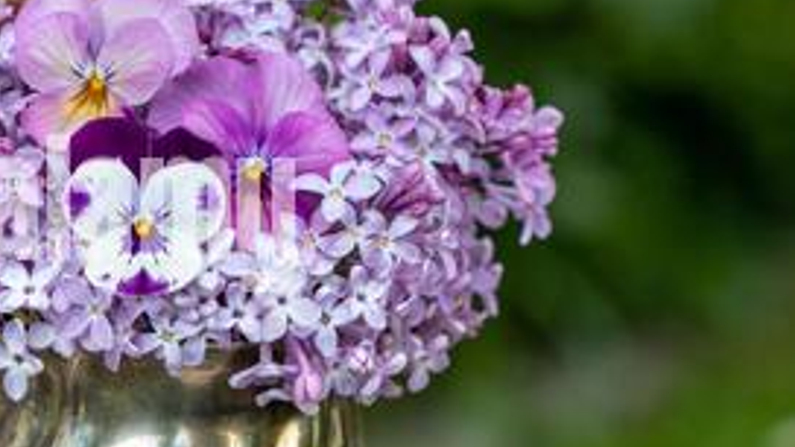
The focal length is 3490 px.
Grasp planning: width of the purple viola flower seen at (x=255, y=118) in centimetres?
About 4.0cm

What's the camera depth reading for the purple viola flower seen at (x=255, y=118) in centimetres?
About 72.4cm

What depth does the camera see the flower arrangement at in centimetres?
About 71.6cm

